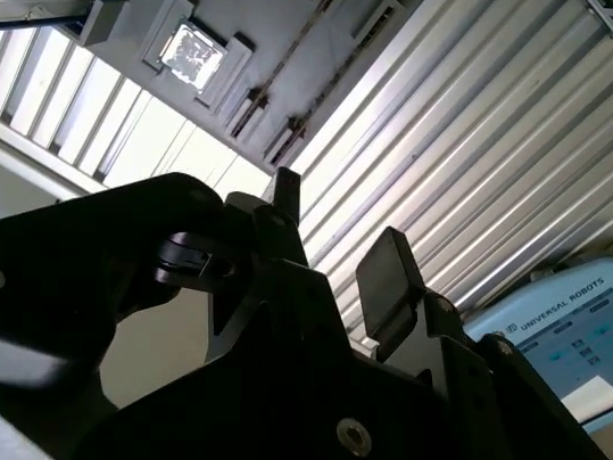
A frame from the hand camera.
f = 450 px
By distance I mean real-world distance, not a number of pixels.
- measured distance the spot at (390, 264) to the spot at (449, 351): 4.9 centimeters
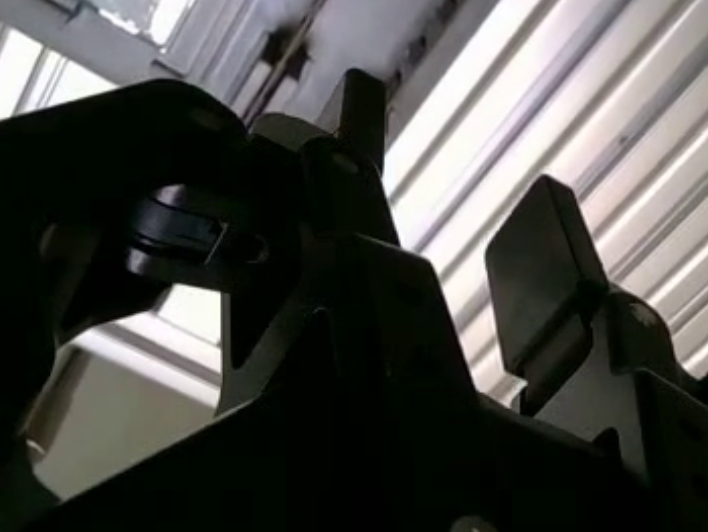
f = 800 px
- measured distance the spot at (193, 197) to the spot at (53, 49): 21.8 centimeters
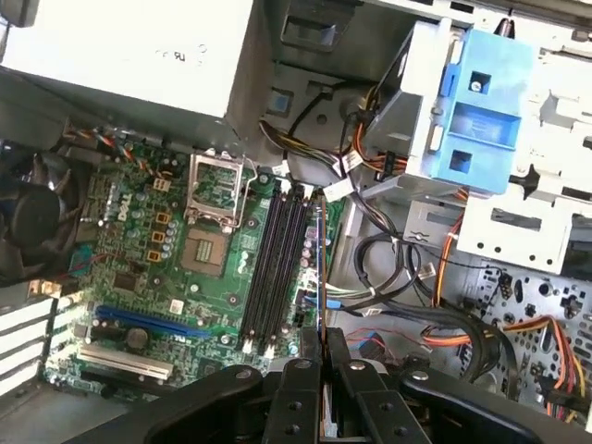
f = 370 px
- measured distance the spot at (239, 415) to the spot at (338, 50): 27.2 centimeters
